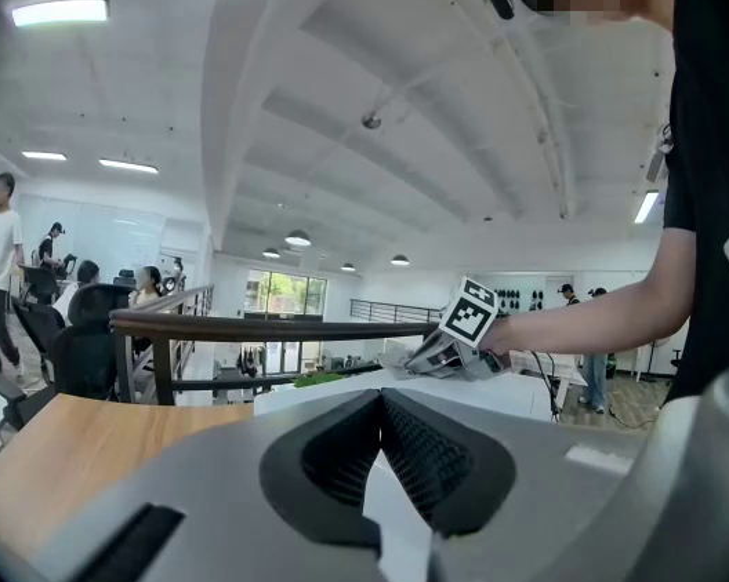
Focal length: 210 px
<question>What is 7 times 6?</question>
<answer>Seven times six is 42.</answer>
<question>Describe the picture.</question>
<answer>A wide-angle view from a gripper shows its dark textured fingers over a table, a person's arm holding a device with a black-and-white marker cube, and a bright open office with railings and people behind.</answer>
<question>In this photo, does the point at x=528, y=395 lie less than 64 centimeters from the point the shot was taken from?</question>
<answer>Yes</answer>
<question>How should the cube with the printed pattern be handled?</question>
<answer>Gently, without covering its markers.</answer>
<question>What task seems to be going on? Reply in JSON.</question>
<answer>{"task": "a person is operating a hand-held device with a marker cube at a table", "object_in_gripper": null}</answer>
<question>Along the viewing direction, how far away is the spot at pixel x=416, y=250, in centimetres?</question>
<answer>614 centimeters</answer>
